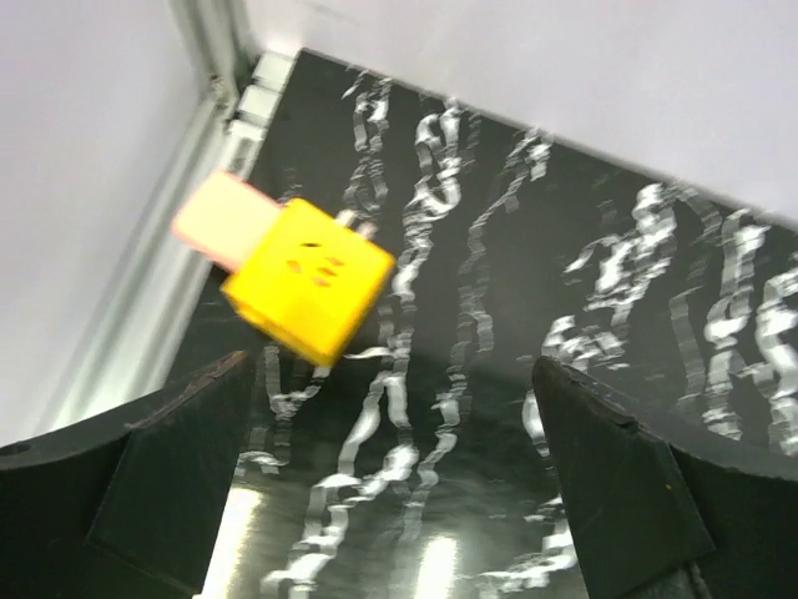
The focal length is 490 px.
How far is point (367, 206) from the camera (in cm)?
31.2
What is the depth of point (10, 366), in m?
0.22
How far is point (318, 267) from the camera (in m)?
0.24
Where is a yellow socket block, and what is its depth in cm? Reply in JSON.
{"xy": [309, 293], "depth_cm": 23.3}
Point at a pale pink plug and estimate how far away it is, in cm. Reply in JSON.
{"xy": [222, 219], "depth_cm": 24.5}
